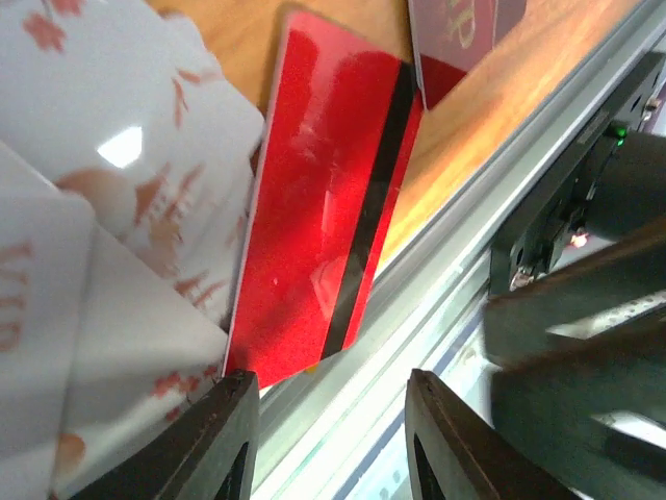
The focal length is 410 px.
the spot at pixel (606,152) range from camera - 0.214 metres
the spot at pixel (620,452) range from camera - 0.062 metres
the spot at pixel (369,206) range from camera - 0.110 metres
the spot at pixel (76,343) range from camera - 0.063 metres
the spot at pixel (155,275) range from camera - 0.069 metres
the spot at pixel (387,357) range from camera - 0.160 metres
depth reading for the spot at pixel (584,23) - 0.169 metres
